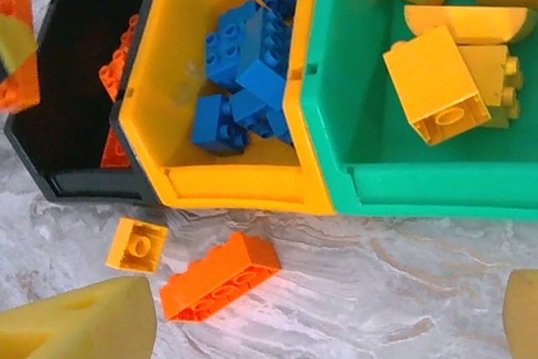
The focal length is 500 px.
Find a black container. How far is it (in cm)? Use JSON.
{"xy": [56, 137], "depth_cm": 36.6}
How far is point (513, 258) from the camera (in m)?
0.236
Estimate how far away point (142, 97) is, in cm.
28.8
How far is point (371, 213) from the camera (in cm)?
24.4
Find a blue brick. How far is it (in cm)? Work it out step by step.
Pixel: (215, 133)
Endpoints: (220, 95), (220, 155)
Span in pixels = 155 − 95 = 60 px
Actual span ≈ 3.9 cm
Depth = focal length × actual span / span in pixels = 500 × 3.9 / 60 = 32.5 cm
